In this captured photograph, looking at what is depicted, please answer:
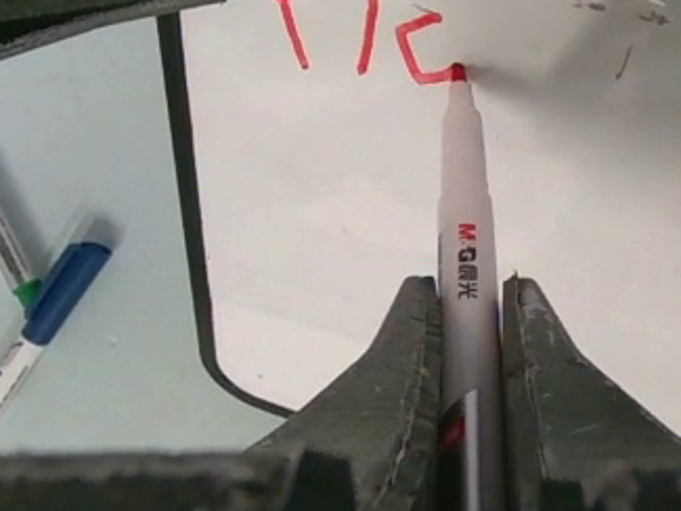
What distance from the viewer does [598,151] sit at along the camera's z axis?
17.8 centimetres

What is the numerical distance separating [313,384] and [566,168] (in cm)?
13.9

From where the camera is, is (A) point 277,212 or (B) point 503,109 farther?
(A) point 277,212

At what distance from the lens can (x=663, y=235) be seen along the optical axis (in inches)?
7.36

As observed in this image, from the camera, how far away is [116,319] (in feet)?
1.165

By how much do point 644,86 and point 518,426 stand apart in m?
0.097

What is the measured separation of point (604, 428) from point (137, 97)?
300 mm

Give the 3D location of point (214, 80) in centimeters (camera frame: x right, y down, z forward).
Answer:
(-2.8, -4.1, 21.4)

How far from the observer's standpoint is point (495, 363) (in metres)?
0.107

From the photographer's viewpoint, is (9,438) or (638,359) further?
(9,438)

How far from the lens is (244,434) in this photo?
342 mm

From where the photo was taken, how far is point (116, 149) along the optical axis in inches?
14.04

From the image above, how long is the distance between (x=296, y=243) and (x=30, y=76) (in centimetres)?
16.9

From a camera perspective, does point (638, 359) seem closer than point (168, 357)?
Yes

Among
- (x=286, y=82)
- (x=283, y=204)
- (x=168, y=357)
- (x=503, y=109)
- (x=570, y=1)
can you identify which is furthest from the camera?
(x=168, y=357)

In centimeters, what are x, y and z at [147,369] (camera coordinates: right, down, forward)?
(-6.9, 4.2, 35.2)

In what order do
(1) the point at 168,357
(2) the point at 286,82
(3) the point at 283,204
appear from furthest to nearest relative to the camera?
(1) the point at 168,357 → (3) the point at 283,204 → (2) the point at 286,82

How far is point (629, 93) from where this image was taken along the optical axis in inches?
6.47

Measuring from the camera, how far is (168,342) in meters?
0.350

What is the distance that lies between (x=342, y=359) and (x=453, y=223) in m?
0.138

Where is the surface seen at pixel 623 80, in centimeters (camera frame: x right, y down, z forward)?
(5.3, -3.3, 16.3)

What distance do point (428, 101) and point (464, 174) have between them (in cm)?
3.7

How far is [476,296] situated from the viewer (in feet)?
0.417
